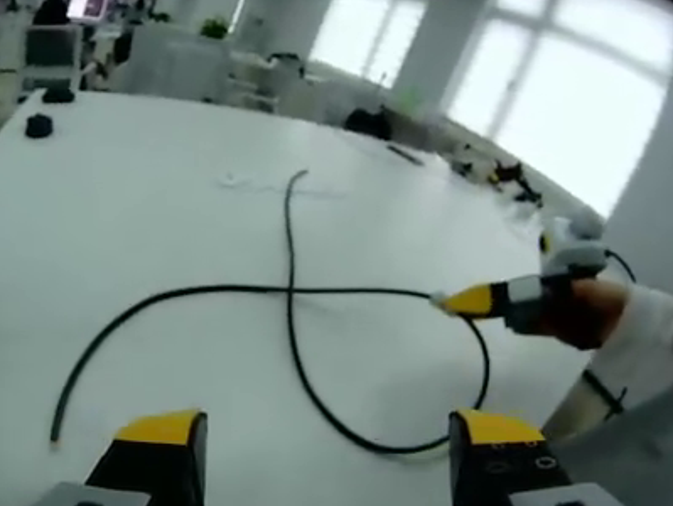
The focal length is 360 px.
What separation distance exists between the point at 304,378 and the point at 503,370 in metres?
0.29

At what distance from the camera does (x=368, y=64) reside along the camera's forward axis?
3417 millimetres

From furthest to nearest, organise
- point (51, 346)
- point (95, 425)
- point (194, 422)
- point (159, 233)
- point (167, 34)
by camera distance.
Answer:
point (167, 34) → point (159, 233) → point (51, 346) → point (95, 425) → point (194, 422)

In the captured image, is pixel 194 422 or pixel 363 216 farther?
pixel 363 216

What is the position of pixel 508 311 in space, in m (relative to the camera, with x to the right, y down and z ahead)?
(0.166, 0.056, 0.312)

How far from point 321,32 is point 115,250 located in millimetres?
4574

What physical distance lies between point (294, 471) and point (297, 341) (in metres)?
0.14

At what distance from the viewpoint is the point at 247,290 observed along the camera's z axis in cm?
39.2

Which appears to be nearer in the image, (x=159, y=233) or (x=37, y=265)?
(x=37, y=265)

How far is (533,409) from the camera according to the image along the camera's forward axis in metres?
0.39

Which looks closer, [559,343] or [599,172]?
[559,343]

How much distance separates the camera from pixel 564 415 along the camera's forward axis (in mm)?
1616

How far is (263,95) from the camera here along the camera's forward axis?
8.915 ft

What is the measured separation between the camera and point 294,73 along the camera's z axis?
9.319 ft

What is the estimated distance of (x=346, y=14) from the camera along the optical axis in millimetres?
3582

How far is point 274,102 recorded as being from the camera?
8.220 ft

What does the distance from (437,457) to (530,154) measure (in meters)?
2.58

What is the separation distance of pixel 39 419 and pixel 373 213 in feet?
2.19

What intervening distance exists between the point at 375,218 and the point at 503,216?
0.78m

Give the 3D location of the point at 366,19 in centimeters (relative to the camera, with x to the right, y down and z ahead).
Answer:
(35.8, -260.5, 336.1)

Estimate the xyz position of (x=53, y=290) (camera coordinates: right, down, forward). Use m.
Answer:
(-0.277, 0.037, 0.267)

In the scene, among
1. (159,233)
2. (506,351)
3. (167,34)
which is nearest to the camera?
(159,233)

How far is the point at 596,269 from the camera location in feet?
0.97
